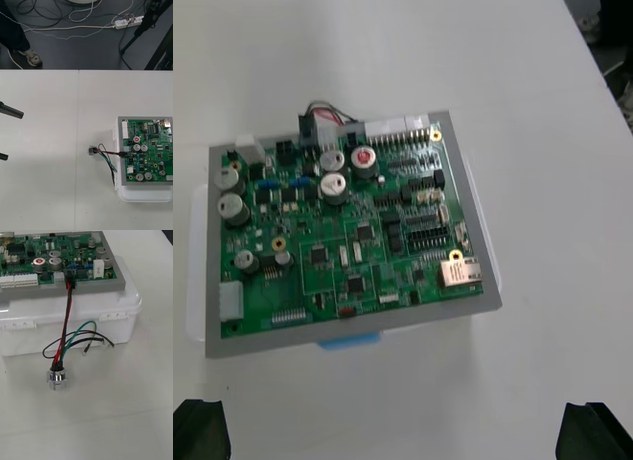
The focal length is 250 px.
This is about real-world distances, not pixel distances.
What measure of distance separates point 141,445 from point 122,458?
0.035m

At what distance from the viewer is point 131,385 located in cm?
42.9

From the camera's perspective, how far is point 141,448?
36.2 centimetres

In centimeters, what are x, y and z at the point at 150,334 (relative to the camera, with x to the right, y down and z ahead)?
(13.1, -2.1, 50.7)

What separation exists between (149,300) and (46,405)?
0.340m

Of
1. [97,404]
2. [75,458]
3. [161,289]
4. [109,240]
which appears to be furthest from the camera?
[109,240]

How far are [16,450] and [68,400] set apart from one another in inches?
4.09

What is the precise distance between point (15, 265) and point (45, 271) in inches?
2.28

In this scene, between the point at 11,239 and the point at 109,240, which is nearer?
the point at 11,239

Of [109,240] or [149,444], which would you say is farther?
[109,240]

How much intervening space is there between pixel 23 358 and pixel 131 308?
0.214 m

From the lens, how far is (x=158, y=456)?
13.99 inches

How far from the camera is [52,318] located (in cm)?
38.4

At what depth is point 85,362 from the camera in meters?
0.460

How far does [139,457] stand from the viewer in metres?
0.354

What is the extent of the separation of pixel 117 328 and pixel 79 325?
0.071 meters

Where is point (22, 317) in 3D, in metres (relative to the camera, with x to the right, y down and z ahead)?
(-0.094, -0.041, 0.377)

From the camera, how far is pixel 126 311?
40.2 cm

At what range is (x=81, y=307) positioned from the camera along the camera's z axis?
1.260 ft

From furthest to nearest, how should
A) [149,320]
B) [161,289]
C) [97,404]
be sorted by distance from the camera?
[161,289], [149,320], [97,404]

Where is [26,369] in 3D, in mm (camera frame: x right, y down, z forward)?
(-104, 43, 447)

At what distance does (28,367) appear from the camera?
0.450 m

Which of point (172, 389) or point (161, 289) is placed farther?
point (161, 289)
